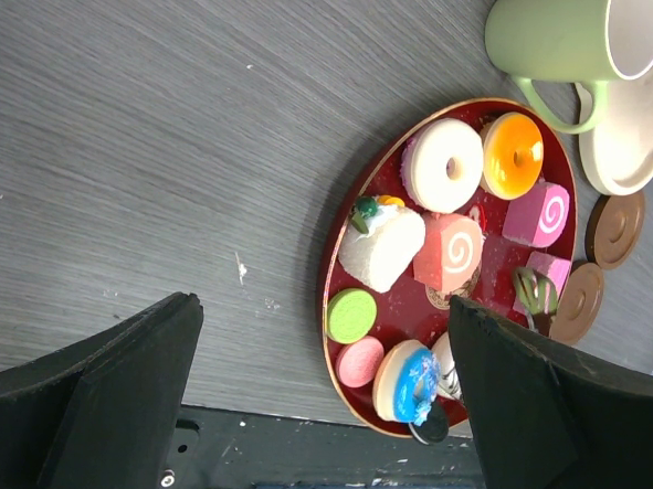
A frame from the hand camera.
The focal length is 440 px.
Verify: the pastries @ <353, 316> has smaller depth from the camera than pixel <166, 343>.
Nope
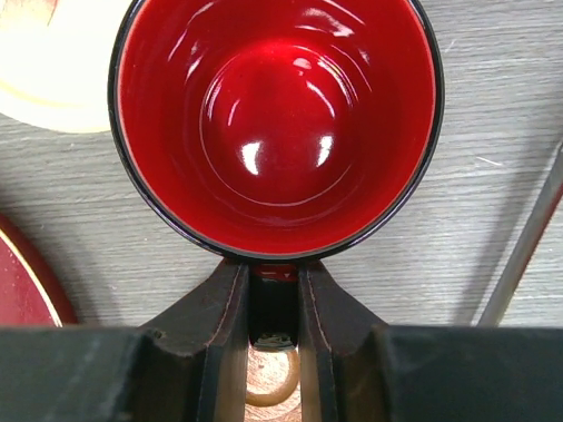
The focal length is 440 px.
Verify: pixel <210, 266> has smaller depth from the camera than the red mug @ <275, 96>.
Nope
